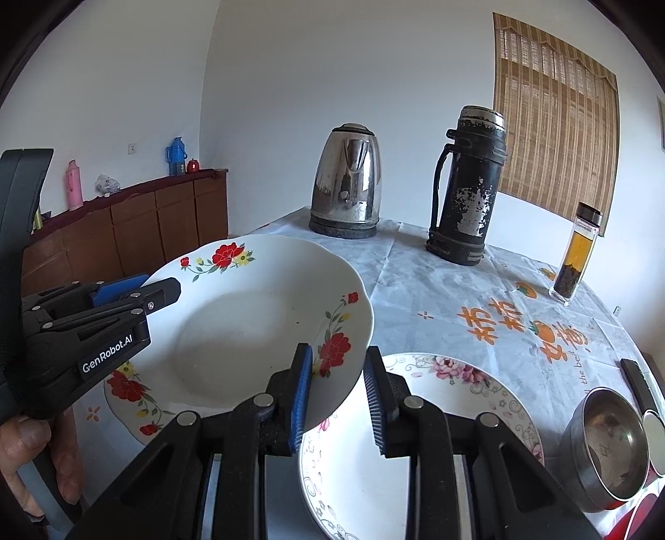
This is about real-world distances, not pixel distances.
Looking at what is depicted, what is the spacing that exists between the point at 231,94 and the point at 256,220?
126.5 cm

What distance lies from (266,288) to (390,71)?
1.84m

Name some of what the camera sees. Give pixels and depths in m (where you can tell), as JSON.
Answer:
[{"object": "steel bowl", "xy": [607, 449]}, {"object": "steel kettle", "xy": [347, 191], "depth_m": 0.504}, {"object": "glass tea bottle", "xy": [576, 254]}, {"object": "black thermos", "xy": [468, 187], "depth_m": 0.413}, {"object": "dark remote", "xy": [638, 382]}]

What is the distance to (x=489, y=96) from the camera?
1.10m

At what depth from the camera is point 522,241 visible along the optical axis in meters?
1.47

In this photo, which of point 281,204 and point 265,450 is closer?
point 265,450

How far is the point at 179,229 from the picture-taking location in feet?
5.83

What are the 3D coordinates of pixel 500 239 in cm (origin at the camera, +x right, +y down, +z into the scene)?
(119.2, -33.6, 154.0)

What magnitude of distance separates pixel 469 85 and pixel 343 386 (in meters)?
1.91

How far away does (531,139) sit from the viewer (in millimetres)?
1137

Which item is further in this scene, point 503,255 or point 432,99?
point 432,99

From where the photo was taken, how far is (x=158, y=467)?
0.04 meters

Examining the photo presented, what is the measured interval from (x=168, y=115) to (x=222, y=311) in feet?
8.36

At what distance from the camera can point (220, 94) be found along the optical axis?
1.72m

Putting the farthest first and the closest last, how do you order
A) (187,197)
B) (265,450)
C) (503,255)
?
(187,197)
(503,255)
(265,450)

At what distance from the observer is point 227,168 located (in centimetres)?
205.5

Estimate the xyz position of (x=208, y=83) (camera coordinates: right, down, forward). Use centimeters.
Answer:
(-126.1, -201.0, 169.4)

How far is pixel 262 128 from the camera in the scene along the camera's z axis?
1759 mm
